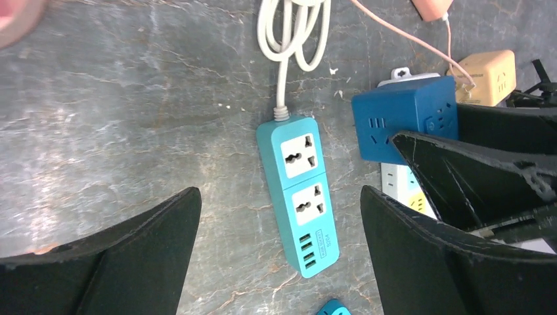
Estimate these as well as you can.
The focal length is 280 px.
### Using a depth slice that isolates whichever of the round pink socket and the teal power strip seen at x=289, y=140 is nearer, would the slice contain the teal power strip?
no

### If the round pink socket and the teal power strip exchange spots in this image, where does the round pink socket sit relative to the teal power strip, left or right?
right

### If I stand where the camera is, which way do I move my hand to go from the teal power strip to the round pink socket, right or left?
left

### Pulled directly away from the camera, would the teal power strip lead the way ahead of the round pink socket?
yes

